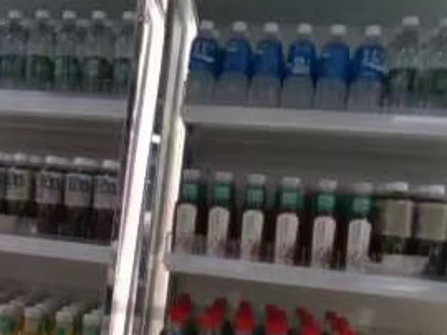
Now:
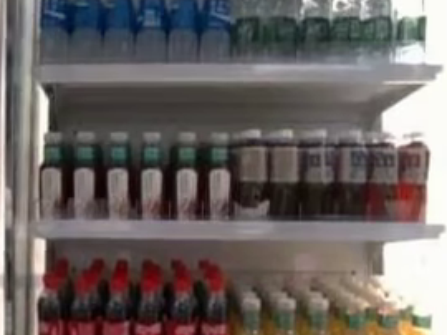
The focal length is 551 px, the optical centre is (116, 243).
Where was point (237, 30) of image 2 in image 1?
[390, 80]
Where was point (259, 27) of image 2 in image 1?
[414, 78]
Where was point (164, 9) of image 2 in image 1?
[314, 56]
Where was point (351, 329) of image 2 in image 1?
out of view
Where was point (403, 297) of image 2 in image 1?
out of view
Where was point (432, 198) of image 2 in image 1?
out of view
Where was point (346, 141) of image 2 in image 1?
out of view
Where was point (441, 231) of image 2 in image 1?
out of view
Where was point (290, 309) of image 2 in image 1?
out of view
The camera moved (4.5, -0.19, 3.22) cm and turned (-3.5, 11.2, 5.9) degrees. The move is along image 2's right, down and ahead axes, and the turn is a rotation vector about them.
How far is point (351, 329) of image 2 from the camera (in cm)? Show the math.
In image 1: out of view, so can't triangulate
Depth ≈ 115.2 cm
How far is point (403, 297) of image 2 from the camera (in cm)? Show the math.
In image 1: out of view, so can't triangulate
Depth ≈ 119.1 cm
